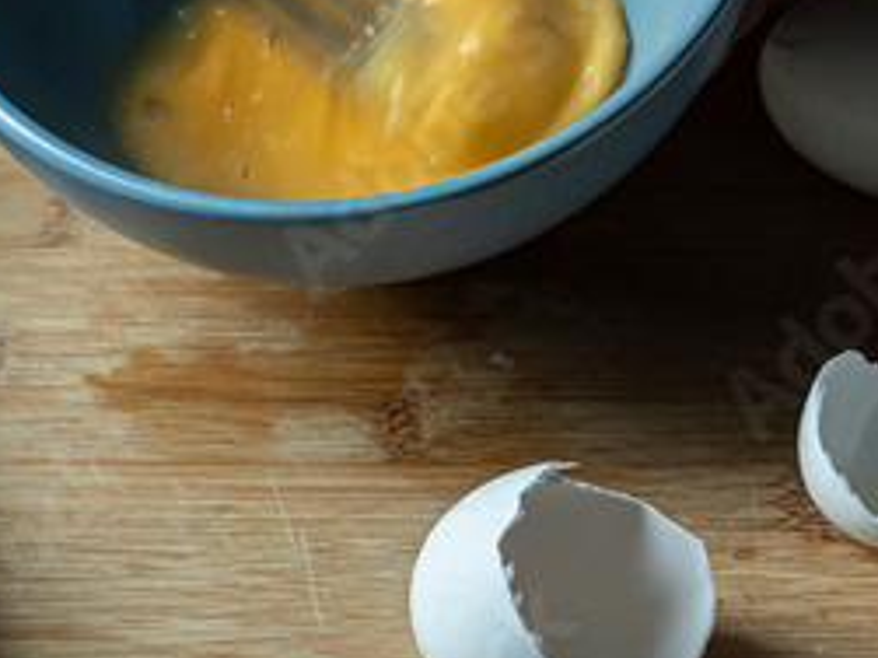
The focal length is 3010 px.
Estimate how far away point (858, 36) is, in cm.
56.4
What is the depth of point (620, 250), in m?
0.560
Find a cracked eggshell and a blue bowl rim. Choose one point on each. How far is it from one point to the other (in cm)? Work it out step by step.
Cracked eggshell: at (561, 603), depth ≈ 49.6 cm
Blue bowl rim: at (379, 201), depth ≈ 48.2 cm
Offset across the image ≈ 7.4 cm
Depth offset = 49.6 - 48.2 = 1.4 cm
Straight-line distance = √(offset across the image² + depth offset²) = √(7.4² + 1.4²) = 7.5 cm
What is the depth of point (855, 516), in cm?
50.8
